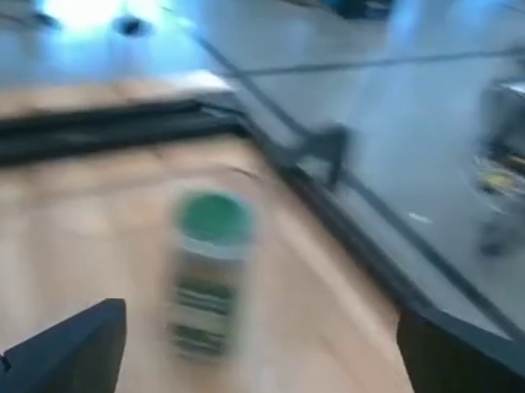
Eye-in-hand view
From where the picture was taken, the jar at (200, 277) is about 24.7 cm away.
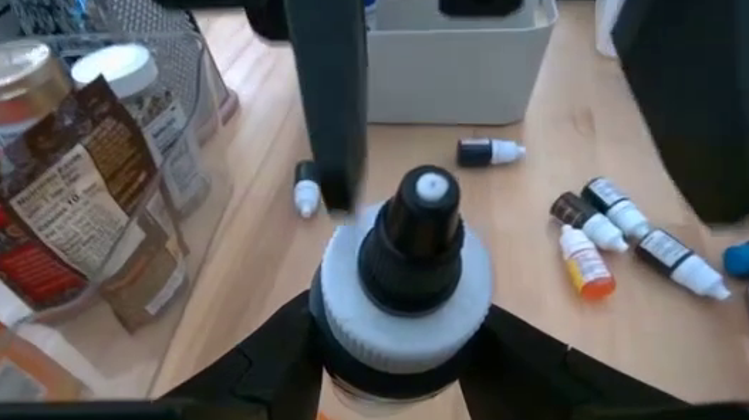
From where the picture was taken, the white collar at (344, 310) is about 7.9 cm away.
